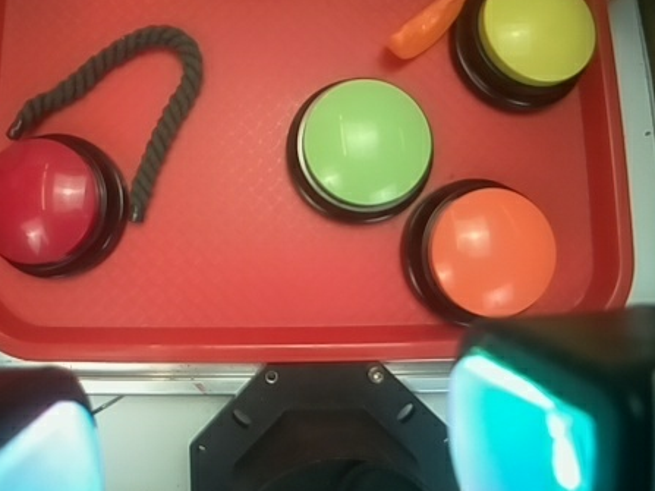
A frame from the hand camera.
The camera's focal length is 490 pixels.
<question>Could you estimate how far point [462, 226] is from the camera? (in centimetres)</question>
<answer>26.0 centimetres</answer>
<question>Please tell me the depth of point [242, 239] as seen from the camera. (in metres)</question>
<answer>0.281 metres</answer>
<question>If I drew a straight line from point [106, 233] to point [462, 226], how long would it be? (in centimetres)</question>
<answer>19.2 centimetres</answer>
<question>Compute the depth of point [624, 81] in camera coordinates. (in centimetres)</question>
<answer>32.1 centimetres</answer>
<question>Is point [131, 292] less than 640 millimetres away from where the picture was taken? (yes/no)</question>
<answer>Yes</answer>
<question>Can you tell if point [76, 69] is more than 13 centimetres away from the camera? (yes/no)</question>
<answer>Yes</answer>
